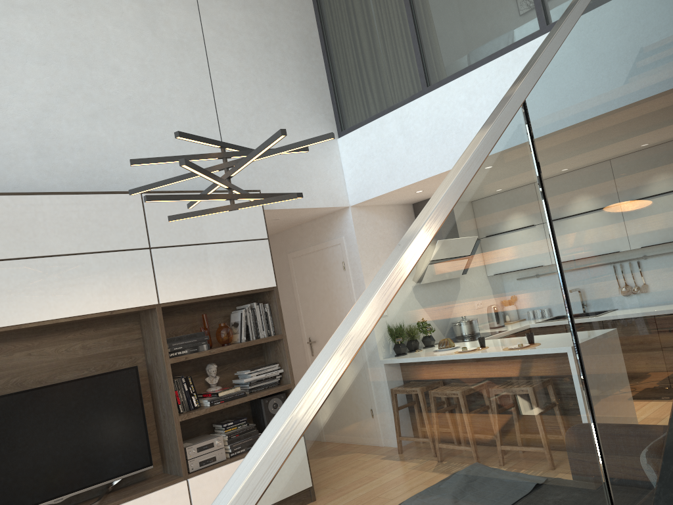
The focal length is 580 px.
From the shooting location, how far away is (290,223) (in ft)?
20.4

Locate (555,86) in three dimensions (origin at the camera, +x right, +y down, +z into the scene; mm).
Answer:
(402, -305, 1071)

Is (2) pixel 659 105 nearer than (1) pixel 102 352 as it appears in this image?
Yes

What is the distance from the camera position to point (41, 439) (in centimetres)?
354

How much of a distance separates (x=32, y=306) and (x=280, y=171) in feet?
8.27

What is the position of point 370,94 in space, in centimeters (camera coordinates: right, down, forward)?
(32, -151, 558)

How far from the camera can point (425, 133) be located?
16.7 ft

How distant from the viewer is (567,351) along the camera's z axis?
92cm

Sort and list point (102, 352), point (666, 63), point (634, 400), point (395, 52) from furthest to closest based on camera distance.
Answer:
point (395, 52) > point (102, 352) > point (666, 63) > point (634, 400)

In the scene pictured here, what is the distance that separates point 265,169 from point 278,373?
1824 mm

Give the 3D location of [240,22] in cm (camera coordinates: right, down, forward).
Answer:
(-88, -212, 537)

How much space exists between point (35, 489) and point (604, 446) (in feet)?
11.6

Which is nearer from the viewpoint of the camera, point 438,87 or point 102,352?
point 102,352

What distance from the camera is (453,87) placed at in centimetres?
482

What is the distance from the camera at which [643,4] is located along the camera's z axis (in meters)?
1.49

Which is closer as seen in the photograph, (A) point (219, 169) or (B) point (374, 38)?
(A) point (219, 169)

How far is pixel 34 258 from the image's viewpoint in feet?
11.6

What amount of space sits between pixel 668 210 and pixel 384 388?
40.0 inches

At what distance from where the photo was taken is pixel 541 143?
99 cm

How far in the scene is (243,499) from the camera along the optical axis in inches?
19.9

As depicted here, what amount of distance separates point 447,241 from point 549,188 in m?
0.31

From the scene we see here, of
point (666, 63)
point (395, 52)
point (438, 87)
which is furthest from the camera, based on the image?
point (395, 52)

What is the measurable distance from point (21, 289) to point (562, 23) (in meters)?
3.33
